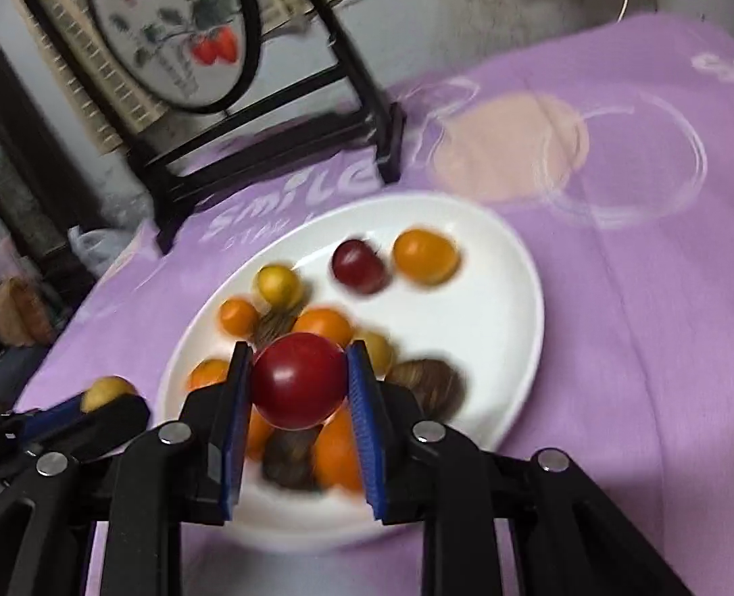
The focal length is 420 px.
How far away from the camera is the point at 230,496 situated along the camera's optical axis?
72 mm

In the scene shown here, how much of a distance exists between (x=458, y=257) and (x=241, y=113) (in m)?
0.323

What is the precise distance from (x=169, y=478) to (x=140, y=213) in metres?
1.586

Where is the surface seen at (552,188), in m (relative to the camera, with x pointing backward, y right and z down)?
(-0.280, 0.140, -0.076)

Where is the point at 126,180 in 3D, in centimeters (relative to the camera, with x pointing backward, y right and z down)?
(-132.4, -89.5, -42.8)

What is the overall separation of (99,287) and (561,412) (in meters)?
0.588

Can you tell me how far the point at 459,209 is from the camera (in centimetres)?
26.8

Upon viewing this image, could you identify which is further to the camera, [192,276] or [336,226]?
[192,276]

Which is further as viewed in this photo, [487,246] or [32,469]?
[487,246]

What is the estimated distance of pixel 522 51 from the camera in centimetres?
42.3

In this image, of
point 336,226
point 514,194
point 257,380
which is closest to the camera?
point 257,380

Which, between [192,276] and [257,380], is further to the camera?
[192,276]

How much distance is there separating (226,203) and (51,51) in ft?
3.027

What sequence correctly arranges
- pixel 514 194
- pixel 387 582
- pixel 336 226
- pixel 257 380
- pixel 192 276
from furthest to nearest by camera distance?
pixel 192 276, pixel 336 226, pixel 514 194, pixel 387 582, pixel 257 380

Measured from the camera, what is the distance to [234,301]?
0.296 m

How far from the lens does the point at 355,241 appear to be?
0.277 meters

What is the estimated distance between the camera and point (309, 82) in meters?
0.398

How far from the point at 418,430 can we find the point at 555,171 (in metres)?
0.273

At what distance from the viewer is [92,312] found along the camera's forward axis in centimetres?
47.0

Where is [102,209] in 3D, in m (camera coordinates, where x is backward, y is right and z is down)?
(-1.409, -1.062, -0.339)

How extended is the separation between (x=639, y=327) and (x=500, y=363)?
0.080 m

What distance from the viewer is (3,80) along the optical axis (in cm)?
92.1

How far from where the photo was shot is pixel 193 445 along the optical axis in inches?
3.01
